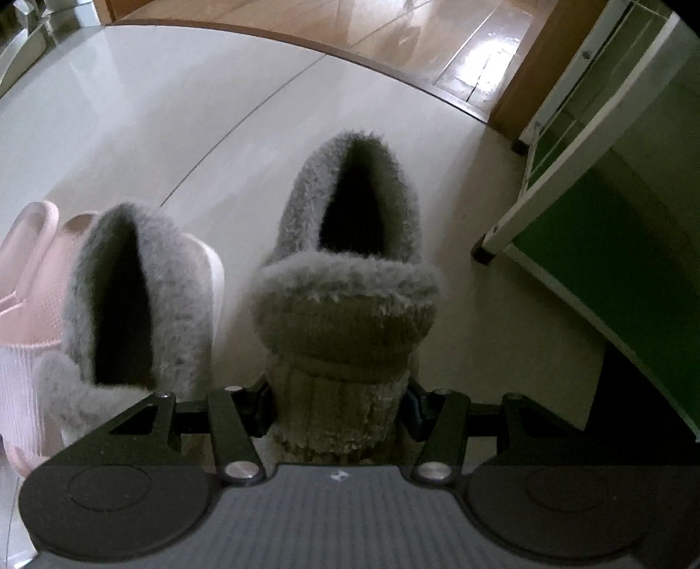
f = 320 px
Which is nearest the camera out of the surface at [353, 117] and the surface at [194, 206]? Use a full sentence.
In the comparison between the surface at [353, 117] and the surface at [194, 206], the closer to the camera is the surface at [194, 206].
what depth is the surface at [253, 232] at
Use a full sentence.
From the look of it, the surface at [253, 232] is 282 mm from the camera.
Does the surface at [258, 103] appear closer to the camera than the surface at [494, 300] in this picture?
no
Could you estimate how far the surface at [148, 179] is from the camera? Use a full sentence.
The surface at [148, 179] has a depth from the camera of 297 mm.
